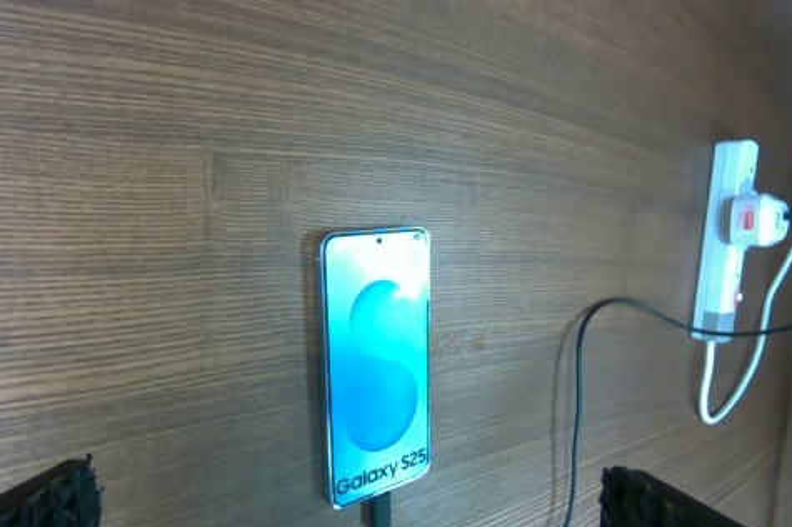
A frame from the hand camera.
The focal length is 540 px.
- Nudge the phone a little leftward in the picture: are the socket and the phone then further apart or closer together?
[A] closer together [B] further apart
- [B] further apart
- To slide the socket until it touches the phone, which way, right or left, must the socket be pushed as seen in the image?
[A] left [B] right
- [A] left
- If a ripple spread out evenly in all directions from the camera, which object would it pass first, the phone or the socket?
[A] the phone [B] the socket
- [A] the phone
- With only the camera's flash as light, would the socket receive less flash light than the phone?
[A] no [B] yes
- [B] yes
